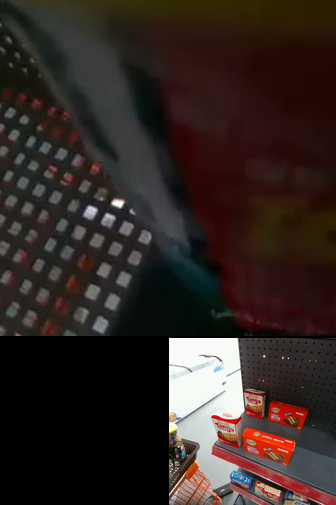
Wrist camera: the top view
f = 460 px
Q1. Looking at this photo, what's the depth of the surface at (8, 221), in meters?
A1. 0.264 m

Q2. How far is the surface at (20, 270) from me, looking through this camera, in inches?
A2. 9.9 in

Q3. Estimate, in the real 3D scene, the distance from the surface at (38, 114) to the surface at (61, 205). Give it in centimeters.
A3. 6.1 cm

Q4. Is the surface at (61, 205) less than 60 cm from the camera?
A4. yes

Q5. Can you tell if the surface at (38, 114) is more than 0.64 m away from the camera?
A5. no

